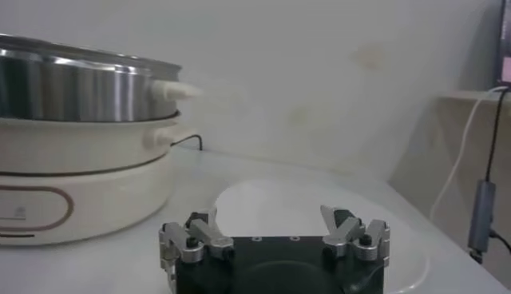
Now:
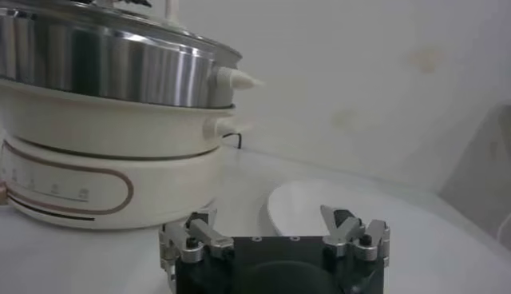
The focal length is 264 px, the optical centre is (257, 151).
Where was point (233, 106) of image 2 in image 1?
[178, 114]
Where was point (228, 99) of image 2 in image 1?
[172, 109]
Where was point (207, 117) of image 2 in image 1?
[145, 128]
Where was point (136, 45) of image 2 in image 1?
[69, 69]
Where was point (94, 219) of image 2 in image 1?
[34, 235]
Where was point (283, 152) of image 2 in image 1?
[241, 152]
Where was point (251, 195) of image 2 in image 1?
[204, 198]
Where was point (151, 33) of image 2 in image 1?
[83, 56]
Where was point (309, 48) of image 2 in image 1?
[263, 52]
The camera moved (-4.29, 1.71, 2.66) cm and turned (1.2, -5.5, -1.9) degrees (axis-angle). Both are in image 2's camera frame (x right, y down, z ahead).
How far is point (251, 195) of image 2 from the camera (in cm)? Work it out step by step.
In image 1: (204, 198)
Lens distortion: small
With the camera's turn undone = (204, 198) rotated by (-1.2, 5.5, 1.9) degrees = (228, 202)
Disparity in x = 228 - 251 = -23 px
Pixels from centre = 228 - 257 = -29 px
Depth = (focal length × move right - pixels from centre × move ahead) / disparity = (264 × (-4.29) - (-29) × 2.66) / (-23) = (-1132.56 - (-77.14)) / (-23) = -1055.42 / (-23) = 45.9 cm
